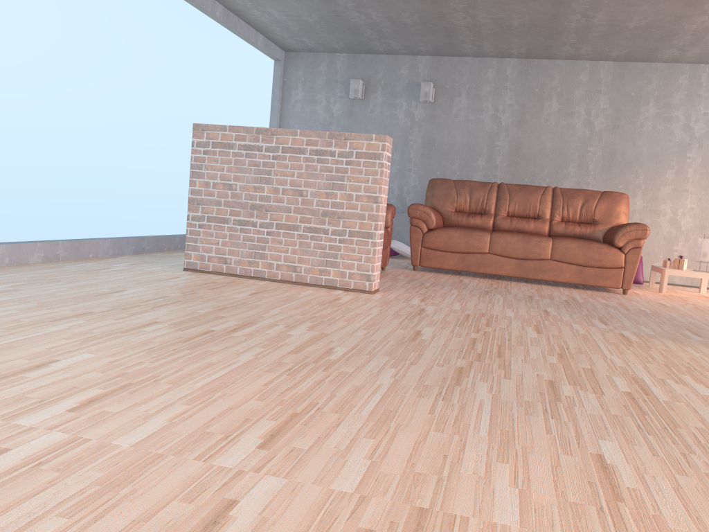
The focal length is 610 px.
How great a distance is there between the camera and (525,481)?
4.54 feet

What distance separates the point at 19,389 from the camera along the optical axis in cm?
168

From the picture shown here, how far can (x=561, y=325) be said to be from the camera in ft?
11.7

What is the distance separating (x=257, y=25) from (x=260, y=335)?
5221mm

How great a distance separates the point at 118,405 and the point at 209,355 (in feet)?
1.96

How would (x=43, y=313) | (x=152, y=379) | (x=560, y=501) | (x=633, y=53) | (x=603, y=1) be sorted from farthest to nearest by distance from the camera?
(x=633, y=53)
(x=603, y=1)
(x=43, y=313)
(x=152, y=379)
(x=560, y=501)

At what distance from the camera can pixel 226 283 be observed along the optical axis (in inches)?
158

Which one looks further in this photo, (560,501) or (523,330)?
(523,330)

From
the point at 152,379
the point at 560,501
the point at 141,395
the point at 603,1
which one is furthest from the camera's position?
the point at 603,1

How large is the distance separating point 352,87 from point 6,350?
618cm

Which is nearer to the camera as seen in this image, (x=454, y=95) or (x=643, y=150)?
(x=643, y=150)

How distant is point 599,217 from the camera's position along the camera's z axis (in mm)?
6175

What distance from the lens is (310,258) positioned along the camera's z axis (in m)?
4.22

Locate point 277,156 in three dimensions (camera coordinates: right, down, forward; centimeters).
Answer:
(-53, -75, 423)

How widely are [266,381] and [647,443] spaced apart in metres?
1.13

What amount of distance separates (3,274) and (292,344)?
2.10m

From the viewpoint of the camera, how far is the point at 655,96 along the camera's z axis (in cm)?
692

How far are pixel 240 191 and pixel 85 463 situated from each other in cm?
319

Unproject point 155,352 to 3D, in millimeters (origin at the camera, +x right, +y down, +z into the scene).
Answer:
(-705, 308, 2175)

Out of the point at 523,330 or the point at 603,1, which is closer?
the point at 523,330

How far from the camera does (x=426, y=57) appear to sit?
7.51m

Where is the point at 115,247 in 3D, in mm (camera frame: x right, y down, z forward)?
(-1938, -149, 4974)

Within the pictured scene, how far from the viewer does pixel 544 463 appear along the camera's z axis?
1.50 metres
